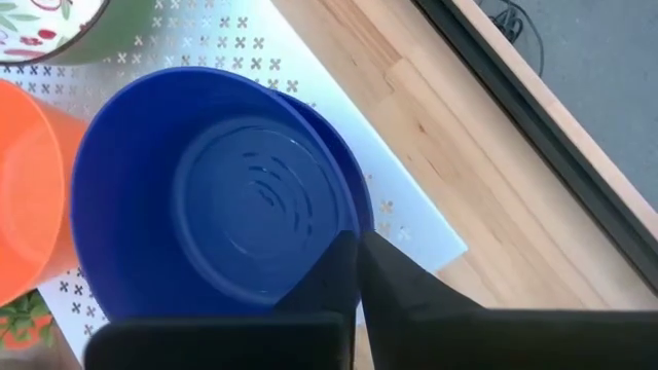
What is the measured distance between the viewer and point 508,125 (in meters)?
0.296

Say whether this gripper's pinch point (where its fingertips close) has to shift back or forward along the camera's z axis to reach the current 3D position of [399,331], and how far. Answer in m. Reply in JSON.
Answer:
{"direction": "back", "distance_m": 0.044}

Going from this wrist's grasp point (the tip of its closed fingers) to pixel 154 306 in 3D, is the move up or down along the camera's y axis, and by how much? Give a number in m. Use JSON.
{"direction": "down", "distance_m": 0.032}

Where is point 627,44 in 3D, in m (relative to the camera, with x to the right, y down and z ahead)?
(0.857, -0.406, 0.937)

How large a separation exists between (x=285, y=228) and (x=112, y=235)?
2.88 inches

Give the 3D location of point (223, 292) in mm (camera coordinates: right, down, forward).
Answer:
(-47, 49, 156)

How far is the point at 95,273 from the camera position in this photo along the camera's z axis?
0.132 m

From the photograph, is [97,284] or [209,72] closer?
[209,72]

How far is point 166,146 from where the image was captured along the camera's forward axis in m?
0.148

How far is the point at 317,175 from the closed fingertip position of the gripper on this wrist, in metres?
0.044

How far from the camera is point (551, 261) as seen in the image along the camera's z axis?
11.28 inches

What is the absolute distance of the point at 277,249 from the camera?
0.152 metres

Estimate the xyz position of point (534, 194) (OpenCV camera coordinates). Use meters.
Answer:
(0.183, 0.006, 0.291)

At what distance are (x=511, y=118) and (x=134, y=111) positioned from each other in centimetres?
29.5

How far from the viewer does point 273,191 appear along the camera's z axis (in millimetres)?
150

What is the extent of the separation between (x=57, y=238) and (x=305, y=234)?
12.1 centimetres

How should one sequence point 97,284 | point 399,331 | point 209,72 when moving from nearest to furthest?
point 399,331 → point 209,72 → point 97,284

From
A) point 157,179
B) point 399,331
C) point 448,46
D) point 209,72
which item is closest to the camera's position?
point 399,331

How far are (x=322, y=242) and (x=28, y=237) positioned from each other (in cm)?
20.3

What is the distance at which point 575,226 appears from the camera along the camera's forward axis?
0.930 ft

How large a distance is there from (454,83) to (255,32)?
20.1 centimetres

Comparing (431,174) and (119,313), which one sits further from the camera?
(431,174)

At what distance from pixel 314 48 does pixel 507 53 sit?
0.585 ft

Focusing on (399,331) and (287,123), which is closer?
(399,331)

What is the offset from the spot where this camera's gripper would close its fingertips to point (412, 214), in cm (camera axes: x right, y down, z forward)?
(3.4, -0.5, 6.0)

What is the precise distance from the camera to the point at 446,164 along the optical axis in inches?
12.06

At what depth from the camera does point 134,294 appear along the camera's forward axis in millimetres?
139
